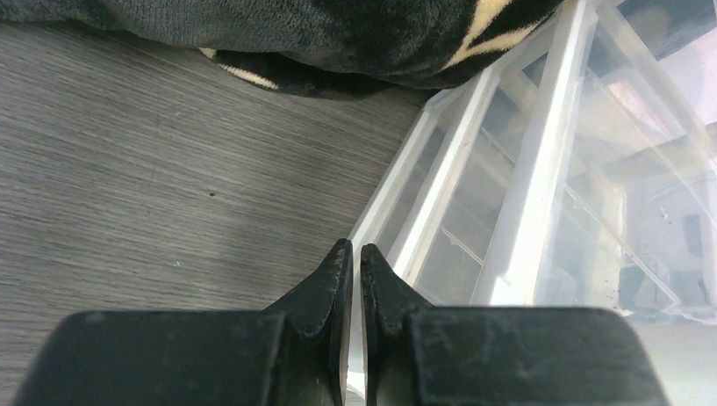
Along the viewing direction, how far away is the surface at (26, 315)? 16 cm
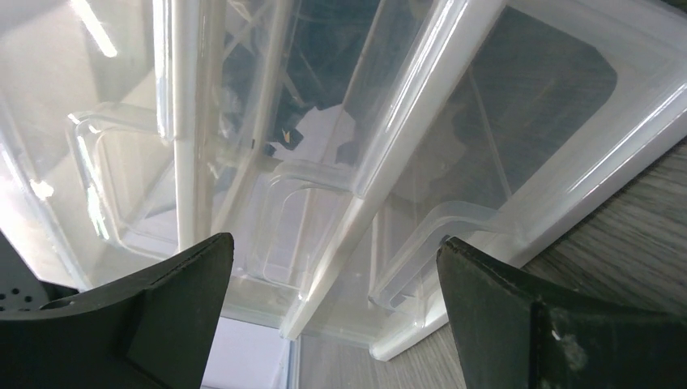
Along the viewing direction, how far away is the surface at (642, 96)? 11 cm
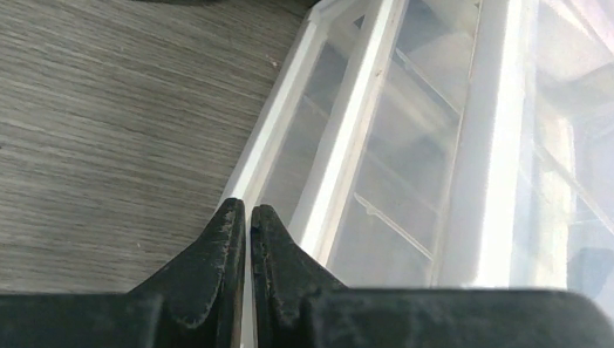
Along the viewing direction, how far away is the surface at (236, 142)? 25 cm
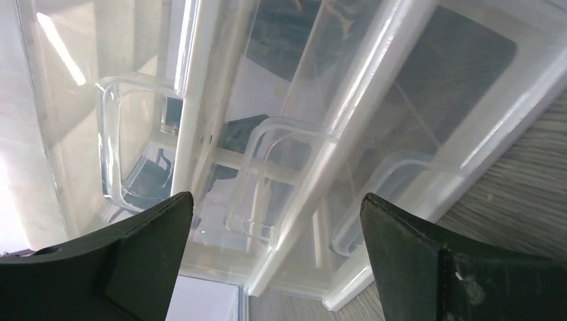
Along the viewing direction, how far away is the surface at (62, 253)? 7 cm
